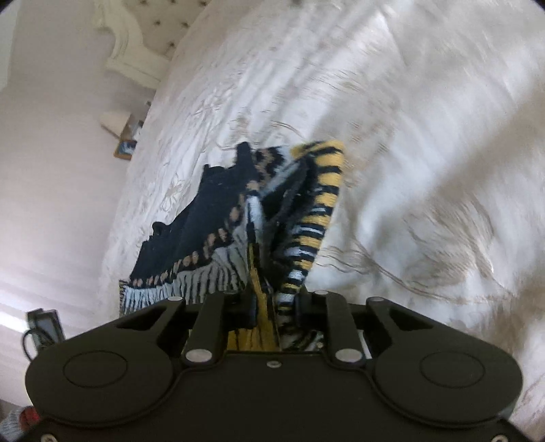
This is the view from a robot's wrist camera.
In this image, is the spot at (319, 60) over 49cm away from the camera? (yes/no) no
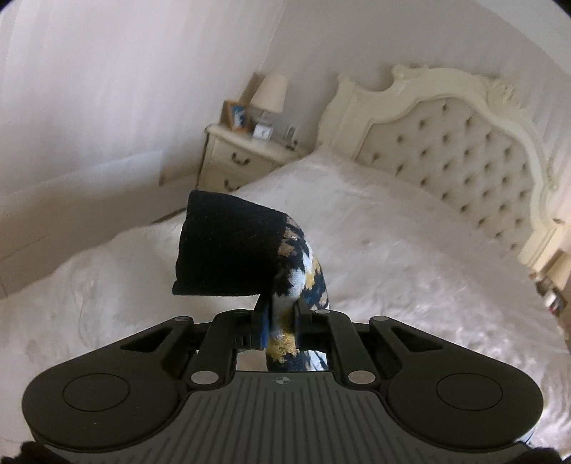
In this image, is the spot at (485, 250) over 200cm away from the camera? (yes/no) no
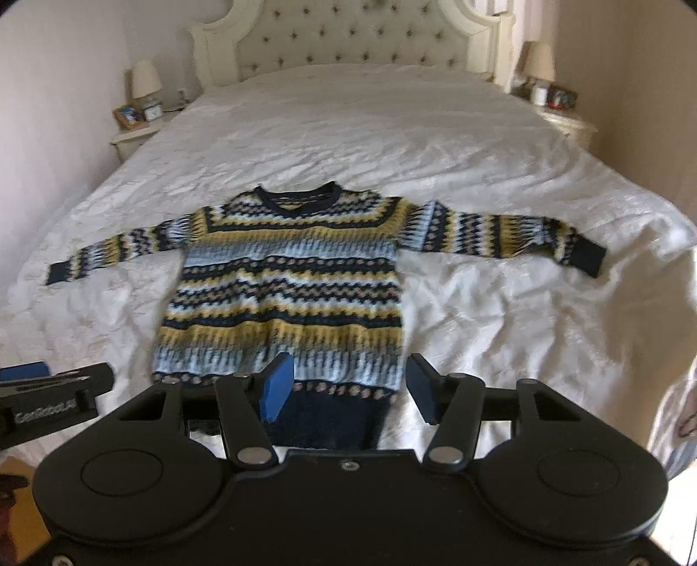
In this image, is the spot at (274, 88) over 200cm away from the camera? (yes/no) no
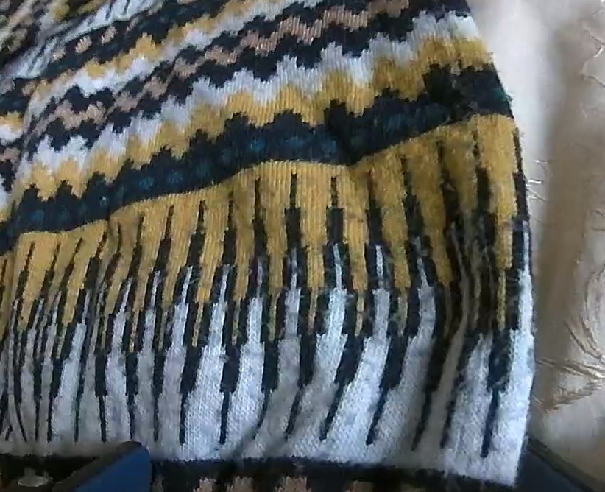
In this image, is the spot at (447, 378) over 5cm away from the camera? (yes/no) yes
